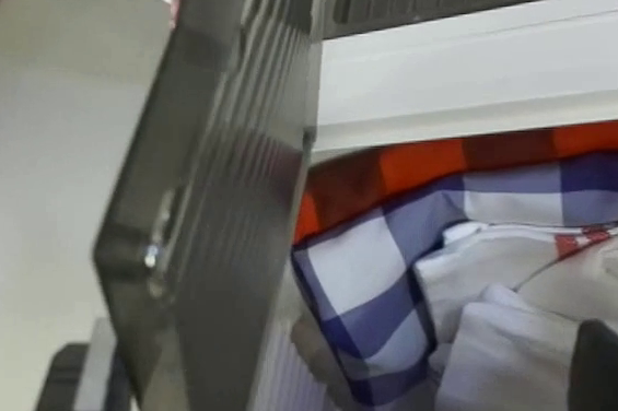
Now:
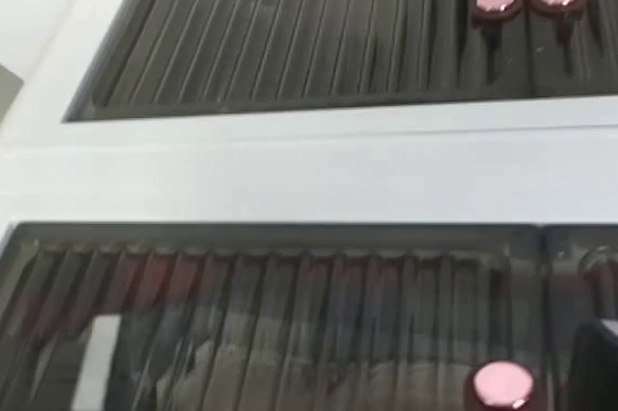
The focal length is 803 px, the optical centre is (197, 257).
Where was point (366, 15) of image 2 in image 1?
out of view
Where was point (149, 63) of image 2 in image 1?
out of view
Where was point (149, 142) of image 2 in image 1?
[397, 49]
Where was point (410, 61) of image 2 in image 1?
out of view
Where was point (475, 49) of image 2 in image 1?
out of view
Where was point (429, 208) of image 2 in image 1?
out of view
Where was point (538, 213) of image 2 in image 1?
out of view
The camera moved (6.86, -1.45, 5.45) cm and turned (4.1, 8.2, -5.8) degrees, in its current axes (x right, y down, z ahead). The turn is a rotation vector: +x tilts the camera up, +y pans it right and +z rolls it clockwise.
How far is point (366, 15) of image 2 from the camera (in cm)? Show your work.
Same point in image 1: out of view, so can't triangulate
Depth ≈ 37.0 cm
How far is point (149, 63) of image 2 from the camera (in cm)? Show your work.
Same point in image 1: out of view, so can't triangulate
Depth ≈ 39.2 cm
